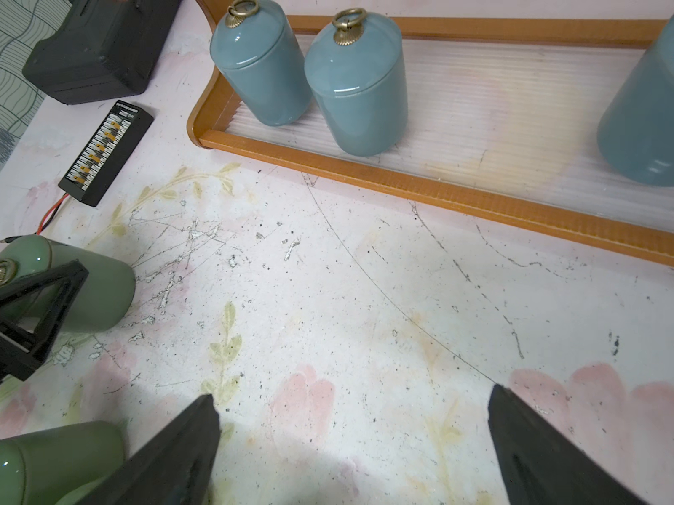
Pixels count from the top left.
How far are the gripper fingertips from the sage green canister at (33, 253)? Reply in plain English.

That's about 32.5 cm.

To aim straight at the green jar at (28, 469), how far up or down in the gripper frame should the gripper travel? Reply in plain English.

Approximately 13.2 cm down.

Robot, is the pale blue canister at (255, 51) under 50 cm from your finger tips? (yes/no)

yes

Quick one: lateral offset from the jaws to the green jar at (28, 469)? Reply in plain English.

Approximately 22.9 cm to the left.

How far does the hand have to reach forward to get level with the green jar at (28, 469)? Reply in plain English.

Estimated 4.9 cm.

